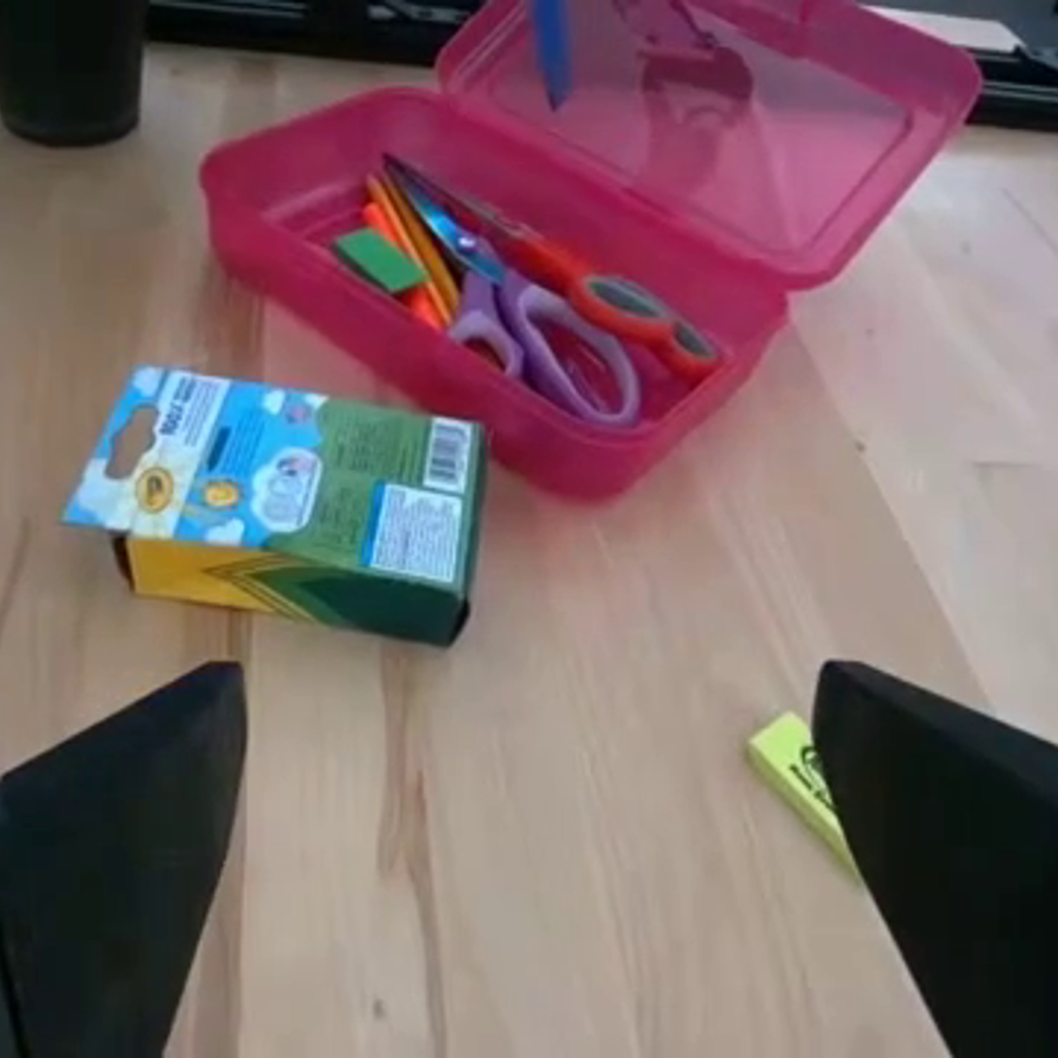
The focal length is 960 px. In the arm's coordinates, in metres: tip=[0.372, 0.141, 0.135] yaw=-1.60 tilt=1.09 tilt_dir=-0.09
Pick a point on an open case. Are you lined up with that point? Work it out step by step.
Open case: at (671, 177)
Where the gripper would land if lowered vertically: (413, 1029)
Offset right in the image: about 0.105 m
Offset up in the image: about 0.335 m
Image right, in the arm's axes = (cos(yaw), sin(yaw)) = (cos(-1.60), sin(-1.60)) = (-0.029, -1.000)
Image up, in the arm's axes = (-sin(yaw), cos(yaw)) = (1.000, -0.029)
Move = offset right * image right + offset up * image up = 0.105 * (-0.029, -1.000) + 0.335 * (1.000, -0.029) = (0.332, -0.115) m
Target = tip + move = (0.372, 0.141) + (0.332, -0.115) = (0.704, 0.026) m
Distance to move = sqrt(0.332^2 + (-0.115)^2) = 0.351 m
Lined up (within 0.02 m)? 0.351 >= 0.02, so no
